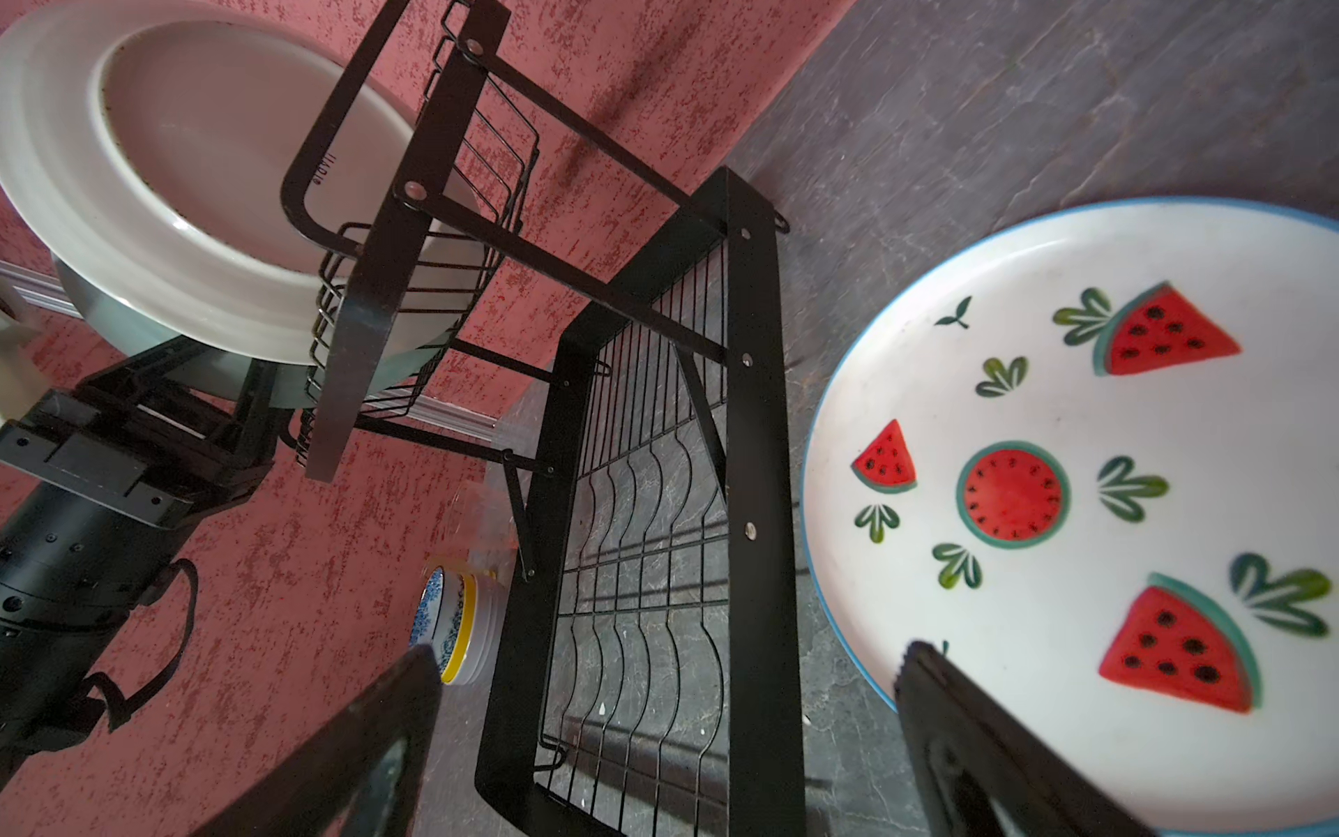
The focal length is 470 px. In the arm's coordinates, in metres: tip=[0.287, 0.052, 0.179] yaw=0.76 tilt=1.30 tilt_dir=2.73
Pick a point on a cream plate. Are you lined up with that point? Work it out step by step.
Cream plate: pixel (1081, 521)
Spot straight below the gripper: (1008, 713)
Gap right in the picture ~ 0.047 m
Gap up in the picture ~ 0.054 m
Picture right, in the arm's axes = (cos(yaw), sin(yaw)) = (cos(0.76), sin(0.76)) = (0.725, 0.689)
Picture up, in the arm's axes = (-sin(yaw), cos(yaw)) = (-0.689, 0.725)
Move = gap right * picture right + gap up * picture up = 0.047 * (0.725, 0.689) + 0.054 * (-0.689, 0.725) = (-0.003, 0.072) m
New position = tip + move = (0.287, 0.052) + (-0.003, 0.072) = (0.284, 0.124) m
Length of the move = sqrt((-0.003)**2 + 0.072**2) = 0.072 m
Lined up (within 0.02 m)? 0.072 >= 0.02, so no
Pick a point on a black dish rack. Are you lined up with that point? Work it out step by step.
Black dish rack: pixel (690, 716)
Spot straight below the gripper: (1008, 713)
Gap right in the picture ~ -0.191 m
Gap up in the picture ~ 0.012 m
Picture right, in the arm's axes = (cos(yaw), sin(yaw)) = (cos(0.76), sin(0.76)) = (0.725, 0.689)
Picture up, in the arm's axes = (-sin(yaw), cos(yaw)) = (-0.689, 0.725)
Move = gap right * picture right + gap up * picture up = -0.191 * (0.725, 0.689) + 0.012 * (-0.689, 0.725) = (-0.147, -0.123) m
New position = tip + move = (0.287, 0.052) + (-0.147, -0.123) = (0.140, -0.071) m
Length of the move = sqrt((-0.147)**2 + (-0.123)**2) = 0.192 m
Lined up (within 0.02 m)? 0.192 >= 0.02, so no
